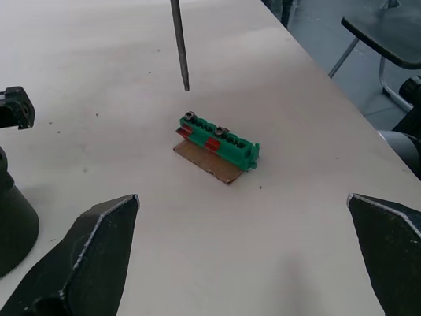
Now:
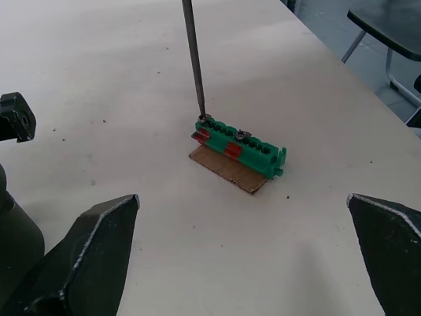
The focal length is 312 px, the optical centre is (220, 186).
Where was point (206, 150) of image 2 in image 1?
[189, 144]
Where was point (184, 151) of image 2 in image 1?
[168, 145]
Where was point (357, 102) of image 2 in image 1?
[330, 104]
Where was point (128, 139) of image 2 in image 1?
[118, 133]
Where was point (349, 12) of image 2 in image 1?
[343, 19]
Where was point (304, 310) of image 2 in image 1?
[265, 284]
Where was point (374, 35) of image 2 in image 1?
[367, 42]
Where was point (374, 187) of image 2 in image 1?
[337, 181]
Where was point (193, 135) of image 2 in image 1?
[178, 130]
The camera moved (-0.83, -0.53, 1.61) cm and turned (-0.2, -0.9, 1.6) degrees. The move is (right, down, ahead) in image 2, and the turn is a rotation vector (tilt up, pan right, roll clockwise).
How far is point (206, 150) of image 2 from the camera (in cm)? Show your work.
Match in image 1: (189, 144)
Lens distortion: small
Without the rotation = (189, 144) rotated by (0.2, 0.9, -1.6) degrees = (193, 144)
Disparity in x = 193 - 206 = -13 px
Pixels from centre = 193 - 220 = -27 px
Depth = (focal length · move right - pixels from centre · move ahead) / disparity = (312 · (-0.83) - (-27) · 1.61) / (-13) = (-258.96 - (-43.47)) / (-13) = -215.49 / (-13) = 16.6 cm
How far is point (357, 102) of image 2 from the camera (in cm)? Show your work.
Match in image 1: (330, 104)
Lens distortion: small
Without the rotation = (330, 104) rotated by (0.2, 0.9, -1.6) degrees = (333, 99)
Disparity in x = 333 - 357 = -24 px
Pixels from centre = 333 - 220 = 113 px
Depth = (focal length · move right - pixels from centre · move ahead) / disparity = (312 · (-0.83) - 113 · 1.61) / (-24) = (-258.96 - 181.93) / (-24) = -440.89 / (-24) = 18.4 cm
